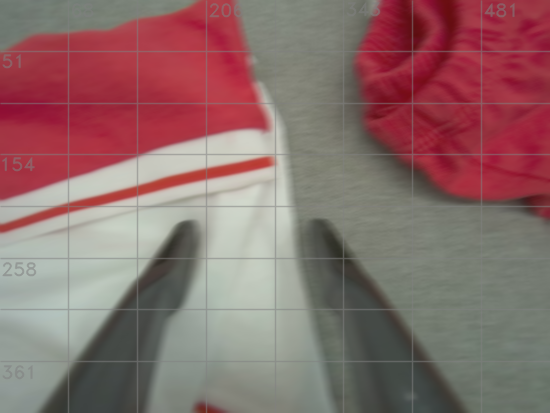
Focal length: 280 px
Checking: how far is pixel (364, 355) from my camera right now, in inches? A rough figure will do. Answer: 3 inches.
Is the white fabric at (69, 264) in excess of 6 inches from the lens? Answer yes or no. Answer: No.
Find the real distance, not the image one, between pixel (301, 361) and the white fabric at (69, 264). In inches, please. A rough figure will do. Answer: 4 inches.
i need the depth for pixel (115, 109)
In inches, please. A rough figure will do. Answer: 4 inches.
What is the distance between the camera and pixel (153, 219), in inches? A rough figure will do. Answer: 4 inches.
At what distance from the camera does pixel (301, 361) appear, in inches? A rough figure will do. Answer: 4 inches.
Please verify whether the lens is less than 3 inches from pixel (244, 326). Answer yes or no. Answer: No.
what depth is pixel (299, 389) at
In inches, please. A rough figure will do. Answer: 4 inches.
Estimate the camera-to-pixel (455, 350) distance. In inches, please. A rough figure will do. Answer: 4 inches.
